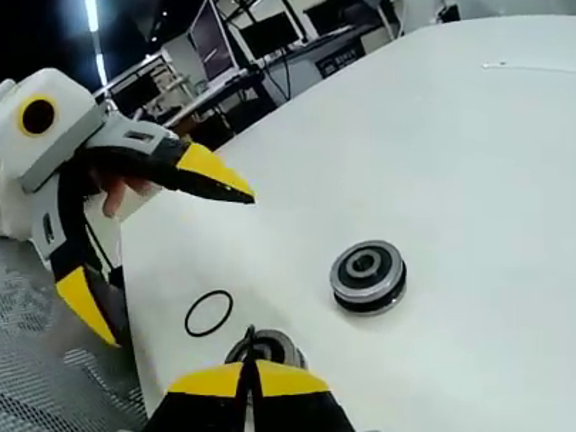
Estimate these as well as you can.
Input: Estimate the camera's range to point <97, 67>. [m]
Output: 3.827 metres.
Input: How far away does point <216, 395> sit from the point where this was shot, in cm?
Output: Roughly 7.4 centimetres.
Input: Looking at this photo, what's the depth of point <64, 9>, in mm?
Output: The depth is 2080 millimetres.
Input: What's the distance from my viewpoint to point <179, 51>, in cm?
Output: The depth is 439.0 centimetres.
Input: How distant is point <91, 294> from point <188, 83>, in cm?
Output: Roughly 484.3 centimetres in a straight line.
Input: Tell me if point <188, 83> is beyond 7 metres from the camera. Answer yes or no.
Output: No.
